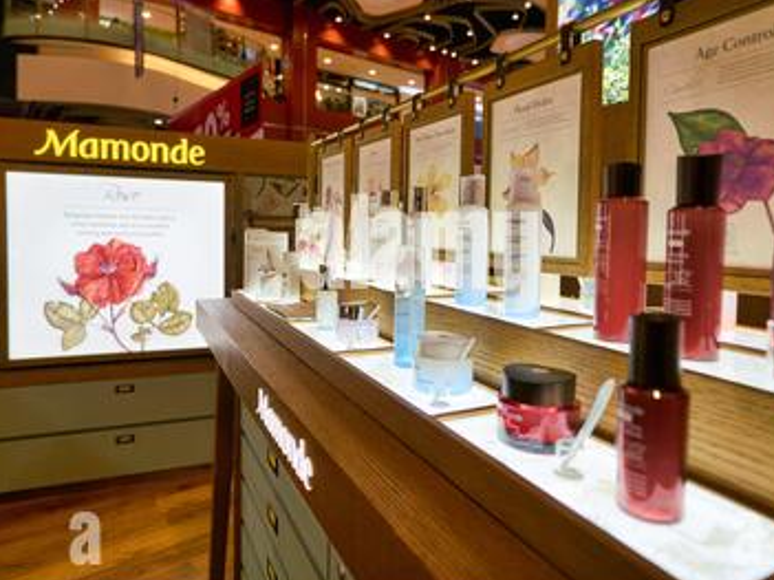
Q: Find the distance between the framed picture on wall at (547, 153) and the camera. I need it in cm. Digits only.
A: 77
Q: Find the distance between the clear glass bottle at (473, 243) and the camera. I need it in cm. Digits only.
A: 83
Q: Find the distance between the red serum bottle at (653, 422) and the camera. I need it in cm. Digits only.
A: 44
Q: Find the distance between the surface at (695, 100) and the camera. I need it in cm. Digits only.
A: 61
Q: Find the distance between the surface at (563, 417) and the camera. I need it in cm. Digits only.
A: 57
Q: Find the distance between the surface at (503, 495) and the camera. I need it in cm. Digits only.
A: 51
